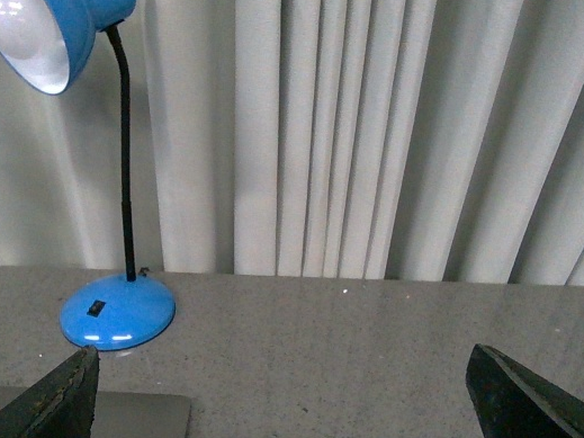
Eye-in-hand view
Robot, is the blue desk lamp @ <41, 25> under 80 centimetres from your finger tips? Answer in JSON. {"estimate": true}
